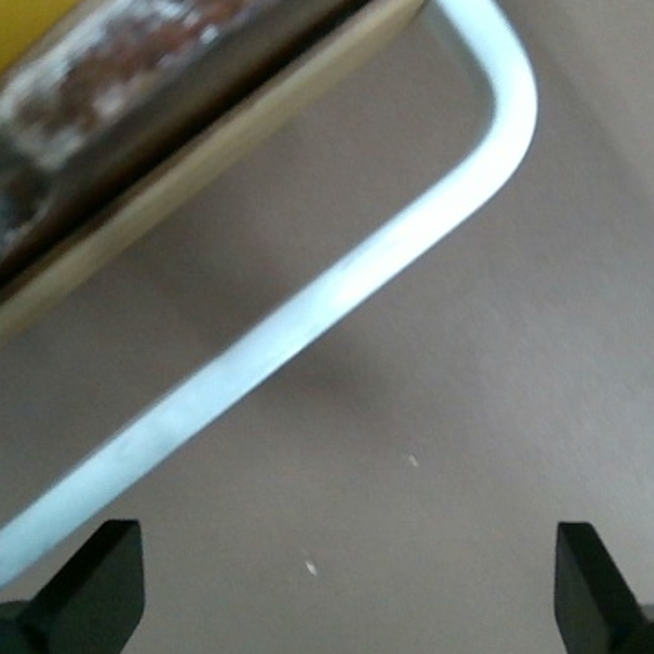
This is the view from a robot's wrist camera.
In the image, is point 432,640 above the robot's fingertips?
No.
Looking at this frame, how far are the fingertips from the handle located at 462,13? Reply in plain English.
Right now, the handle located at 462,13 is 12.1 cm from the gripper tips.
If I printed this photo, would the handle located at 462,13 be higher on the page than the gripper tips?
Yes.
